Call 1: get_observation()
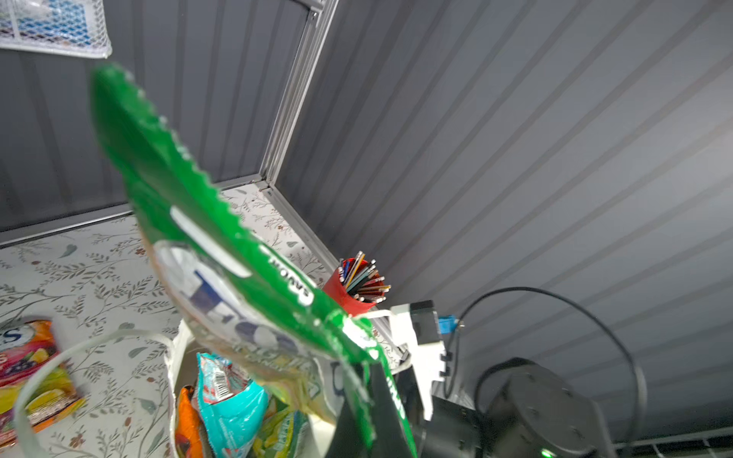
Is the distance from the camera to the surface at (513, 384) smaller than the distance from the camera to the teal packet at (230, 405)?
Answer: Yes.
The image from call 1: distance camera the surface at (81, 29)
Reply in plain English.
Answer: The camera is 9.8 inches from the surface at (81, 29).
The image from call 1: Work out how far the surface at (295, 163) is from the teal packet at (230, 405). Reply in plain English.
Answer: About 23.2 inches, straight-line.
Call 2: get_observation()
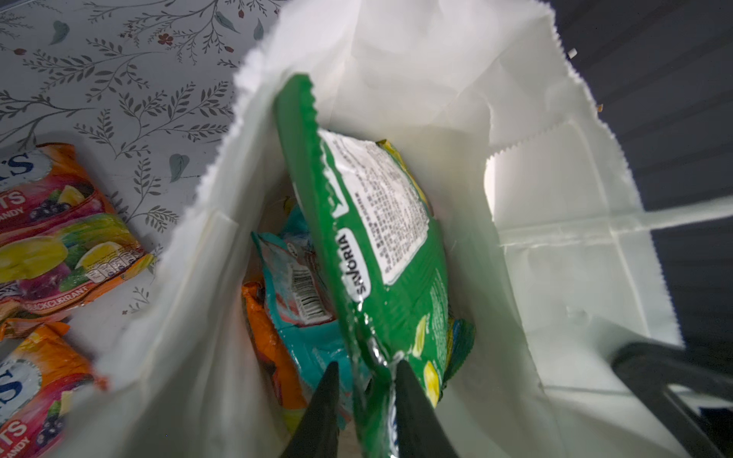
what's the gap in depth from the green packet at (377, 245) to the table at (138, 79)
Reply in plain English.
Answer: Around 7.4 inches deeper.
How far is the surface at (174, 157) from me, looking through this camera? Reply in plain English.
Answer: I'd estimate 11.1 inches.
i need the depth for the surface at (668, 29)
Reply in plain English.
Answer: Depth: 11.2 inches.
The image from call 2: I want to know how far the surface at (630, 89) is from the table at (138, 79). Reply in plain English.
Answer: 23.5 inches
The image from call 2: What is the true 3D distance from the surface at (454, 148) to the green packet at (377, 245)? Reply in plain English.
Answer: I get 3.0 inches.
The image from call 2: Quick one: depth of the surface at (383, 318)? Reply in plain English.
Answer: Somewhere near 3.5 inches.
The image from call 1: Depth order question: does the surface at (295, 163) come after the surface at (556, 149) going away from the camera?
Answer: Yes.
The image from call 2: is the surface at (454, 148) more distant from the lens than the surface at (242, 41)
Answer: No.
